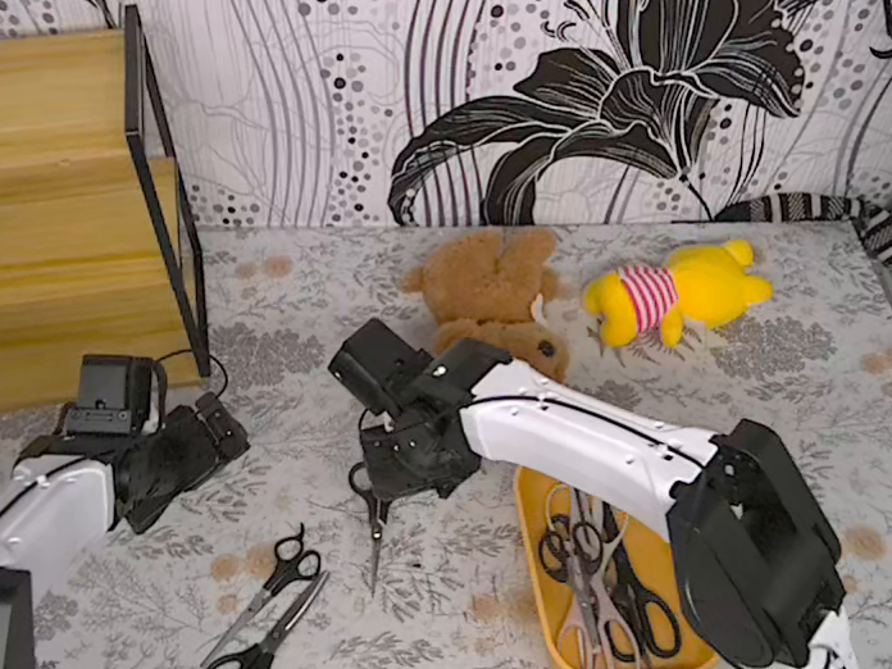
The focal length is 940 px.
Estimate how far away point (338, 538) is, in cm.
96.2
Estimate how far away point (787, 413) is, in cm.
105.7
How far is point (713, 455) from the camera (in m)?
0.57
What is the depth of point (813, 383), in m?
1.08
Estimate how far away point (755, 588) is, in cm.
54.7
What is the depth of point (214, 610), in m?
0.92
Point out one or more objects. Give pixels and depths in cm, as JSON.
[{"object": "yellow plush toy", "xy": [665, 308], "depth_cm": 108.4}, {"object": "wooden shelf black frame", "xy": [46, 255], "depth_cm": 103.1}]
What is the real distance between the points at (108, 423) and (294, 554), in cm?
28.9
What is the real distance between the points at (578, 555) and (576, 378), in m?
0.25
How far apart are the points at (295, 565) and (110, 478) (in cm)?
33.0
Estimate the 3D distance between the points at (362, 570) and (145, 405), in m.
0.29
